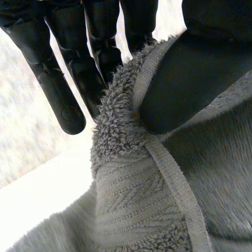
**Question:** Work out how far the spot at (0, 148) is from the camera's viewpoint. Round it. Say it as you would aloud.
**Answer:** fifty-one centimetres

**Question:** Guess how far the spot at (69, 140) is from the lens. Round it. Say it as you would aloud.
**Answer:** fifty-seven centimetres

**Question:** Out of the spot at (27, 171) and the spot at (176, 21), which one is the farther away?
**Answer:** the spot at (176, 21)

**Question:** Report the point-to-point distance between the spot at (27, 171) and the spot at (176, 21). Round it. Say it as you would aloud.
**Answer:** sixty-two centimetres

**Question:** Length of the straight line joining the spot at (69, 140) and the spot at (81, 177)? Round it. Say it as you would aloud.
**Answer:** twenty centimetres

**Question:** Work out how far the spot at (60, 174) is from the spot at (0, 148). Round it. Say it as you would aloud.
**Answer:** eighteen centimetres

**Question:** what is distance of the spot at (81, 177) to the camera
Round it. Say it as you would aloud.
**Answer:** thirty-nine centimetres

